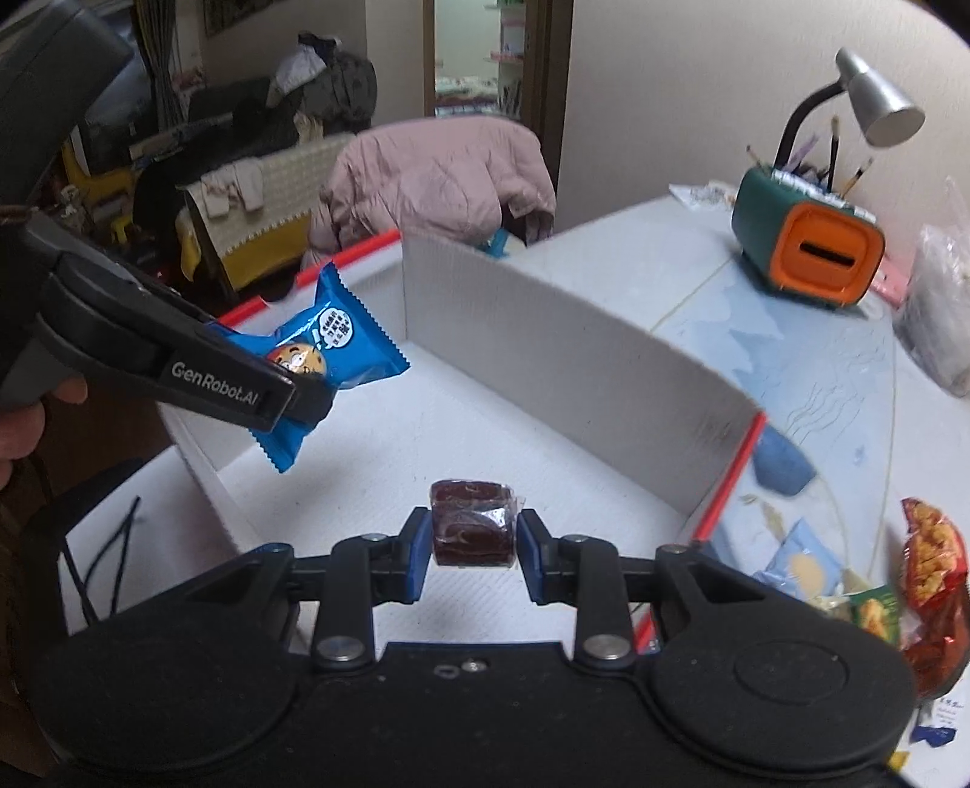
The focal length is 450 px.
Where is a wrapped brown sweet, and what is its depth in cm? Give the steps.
Pixel: (473, 531)
Edges: (474, 480), (474, 567)
Apparent span = 567 - 480 = 87 px
Actual span ~ 3.0 cm
Distance from the camera = focal length * actual span / apparent span = 450 * 3.0 / 87 = 15.5 cm
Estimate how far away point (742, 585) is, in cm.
7.1
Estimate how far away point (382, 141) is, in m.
0.891
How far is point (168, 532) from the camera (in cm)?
25.9
